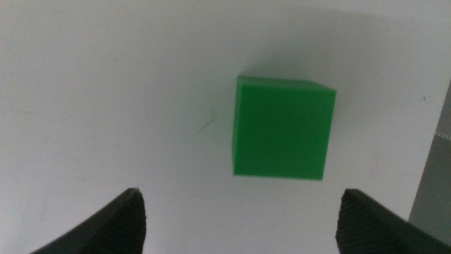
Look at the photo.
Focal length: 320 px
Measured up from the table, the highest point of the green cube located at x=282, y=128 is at 54 mm.
